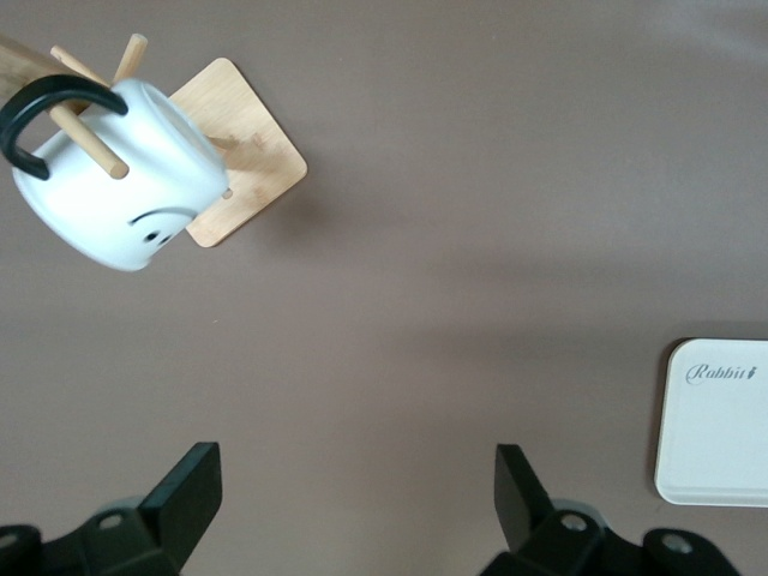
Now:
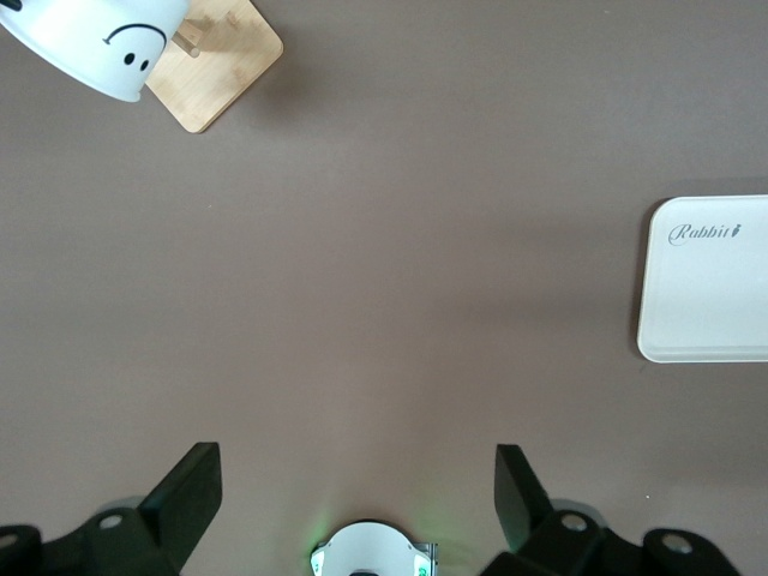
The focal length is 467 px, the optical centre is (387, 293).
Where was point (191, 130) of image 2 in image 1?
[203, 244]
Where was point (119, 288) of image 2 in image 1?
[105, 401]
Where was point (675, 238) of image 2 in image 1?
[692, 377]
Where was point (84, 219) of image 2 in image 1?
[76, 326]
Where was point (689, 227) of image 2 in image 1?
[706, 367]
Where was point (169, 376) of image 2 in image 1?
hidden
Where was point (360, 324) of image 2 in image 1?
[366, 451]
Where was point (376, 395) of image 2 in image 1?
[378, 527]
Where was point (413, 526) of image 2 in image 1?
out of view
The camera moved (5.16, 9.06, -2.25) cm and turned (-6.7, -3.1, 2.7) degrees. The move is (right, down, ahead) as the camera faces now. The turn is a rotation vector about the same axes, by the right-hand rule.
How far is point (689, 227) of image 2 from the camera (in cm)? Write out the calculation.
In image 1: (706, 367)
Lens distortion: small
Without the rotation = (706, 367) rotated by (6.7, 3.1, -2.7) degrees = (743, 298)
Shift in y = 298 - 227 = 71 px
Pixels from centre = 298 - 293 = 5 px
Depth = (focal length · move down - pixels from centre · move ahead) / shift = (467 · 9.06 - 5 · (-2.25)) / 71 = (4231.02 - (-11.25)) / 71 = 4242.27 / 71 = 59.8 cm
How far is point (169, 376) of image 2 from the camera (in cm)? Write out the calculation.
In image 1: hidden, so can't triangulate
Depth ≈ 67.6 cm
